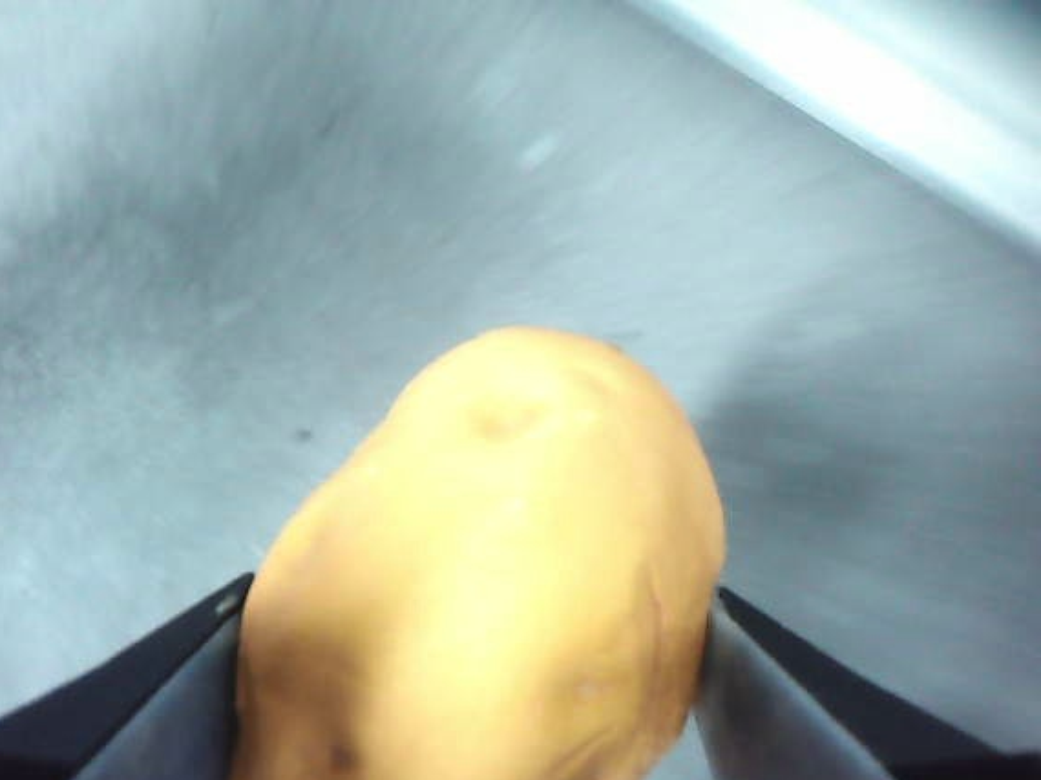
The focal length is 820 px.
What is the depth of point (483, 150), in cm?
31.6
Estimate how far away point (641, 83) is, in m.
0.311
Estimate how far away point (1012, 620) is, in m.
0.264
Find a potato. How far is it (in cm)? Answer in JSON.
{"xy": [475, 620], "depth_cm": 9.4}
